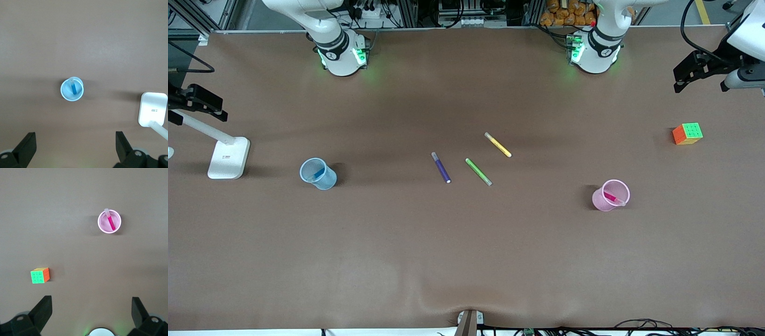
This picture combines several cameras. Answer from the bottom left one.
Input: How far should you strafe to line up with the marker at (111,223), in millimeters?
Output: Looks like 56 millimeters to the right.
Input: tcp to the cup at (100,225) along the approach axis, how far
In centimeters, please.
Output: Something like 39 centimeters.
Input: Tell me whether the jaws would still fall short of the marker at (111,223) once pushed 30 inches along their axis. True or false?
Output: False.
